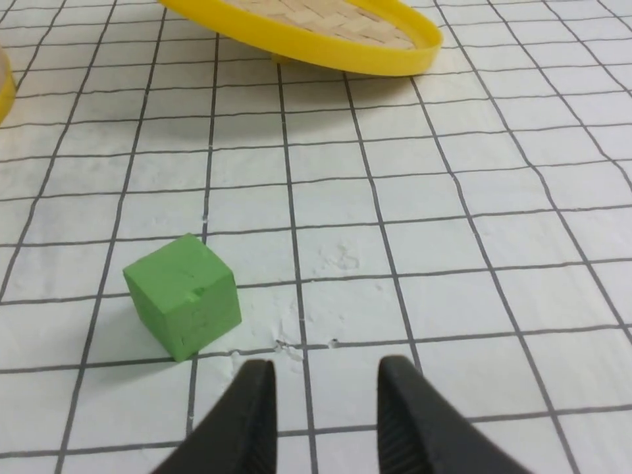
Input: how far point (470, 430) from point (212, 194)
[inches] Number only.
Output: 10.7
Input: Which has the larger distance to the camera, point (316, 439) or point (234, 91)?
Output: point (234, 91)
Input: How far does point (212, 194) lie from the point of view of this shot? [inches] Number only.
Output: 13.4
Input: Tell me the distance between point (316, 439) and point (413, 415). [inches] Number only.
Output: 5.8
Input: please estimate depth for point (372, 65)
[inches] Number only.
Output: 14.5
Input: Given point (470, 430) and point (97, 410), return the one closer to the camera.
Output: point (470, 430)
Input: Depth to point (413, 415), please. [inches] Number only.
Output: 3.6
